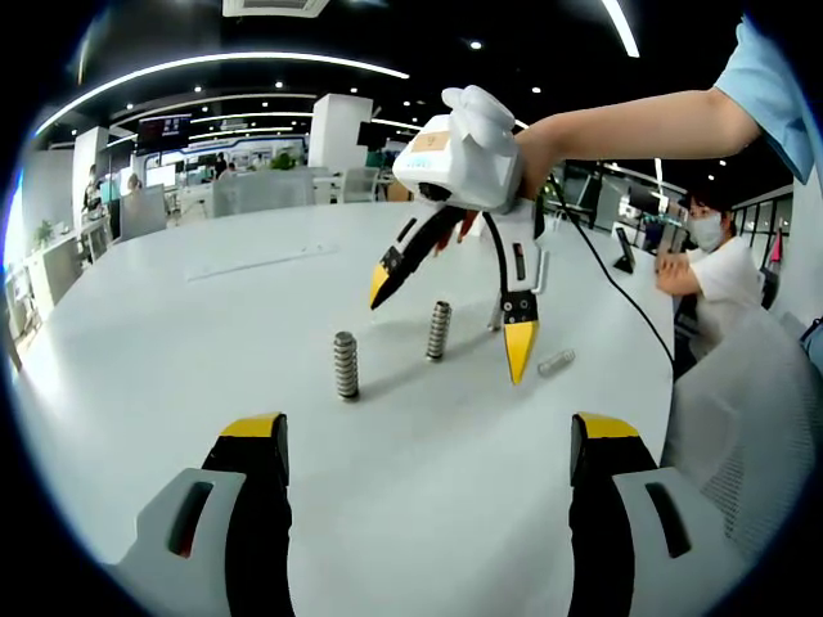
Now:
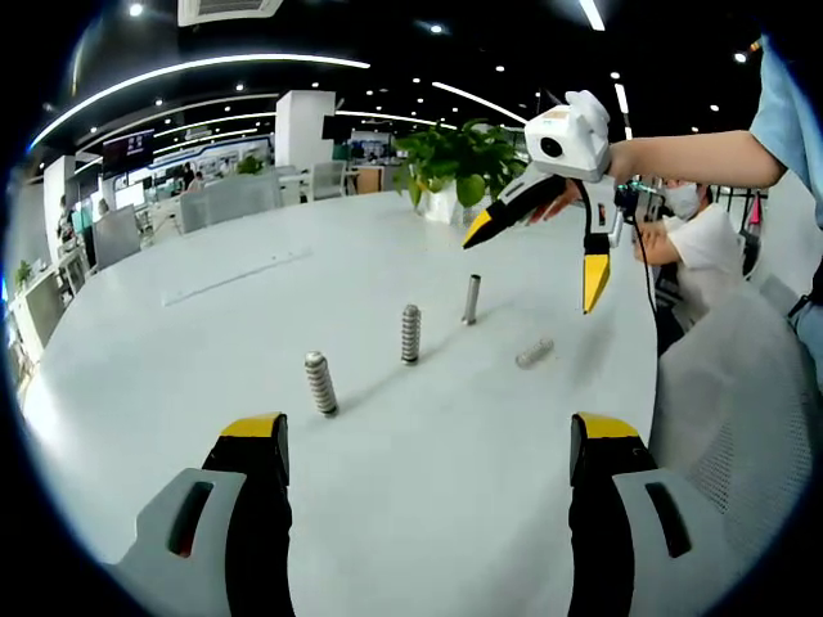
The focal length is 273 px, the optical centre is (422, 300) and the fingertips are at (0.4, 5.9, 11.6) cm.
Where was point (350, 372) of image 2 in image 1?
[375, 361]
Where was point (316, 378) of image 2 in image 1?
[343, 359]
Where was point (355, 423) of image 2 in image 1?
[374, 411]
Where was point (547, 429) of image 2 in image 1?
[558, 436]
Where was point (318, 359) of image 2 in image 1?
[348, 339]
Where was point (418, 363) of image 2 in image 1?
[442, 360]
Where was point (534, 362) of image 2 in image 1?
[555, 372]
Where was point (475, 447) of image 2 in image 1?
[491, 446]
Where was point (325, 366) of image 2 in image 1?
[354, 348]
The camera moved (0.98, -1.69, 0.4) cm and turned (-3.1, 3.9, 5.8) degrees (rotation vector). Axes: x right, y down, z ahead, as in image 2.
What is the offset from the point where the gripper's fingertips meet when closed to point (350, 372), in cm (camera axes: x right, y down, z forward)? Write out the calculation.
In image 1: (375, 361)
Lens distortion: small
Corrected for the turn = (375, 361) rotated by (3.1, -3.9, -5.8) degrees = (362, 352)
Parallax in y = 352 - 372 = -20 px
Pixels from centre = 352 - 300 = 52 px
Depth = (focal length * move down - pixels from centre * move ahead) / parallax = (273 * (-1.69) - 52 * 0.4) / (-20) = (-461.37 - 20.8) / (-20) = -482.17 / (-20) = 24.1 cm
Right of the camera ~ -6.7 cm
Down from the camera ~ 6.7 cm
Offset = (right, down, depth) - fingertips = (-6.7, 6.7, 24.1) - (0.4, 5.9, 11.6) = (-7.1, 0.8, 12.5) cm
If I closed now, would that point be between the fingertips? no
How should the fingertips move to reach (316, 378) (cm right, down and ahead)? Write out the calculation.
In image 1: (343, 359)
Lens distortion: too large to triangulate
Estimated depth ~ 17.0 cm
Right of the camera ~ -7.2 cm
Down from the camera ~ 5.3 cm
Offset = (right, down, depth) - fingertips = (-7.2, 5.3, 17.0) - (0.4, 5.9, 11.6) = (-7.6, -0.6, 5.4) cm
If I closed now, would that point be between the fingertips? no
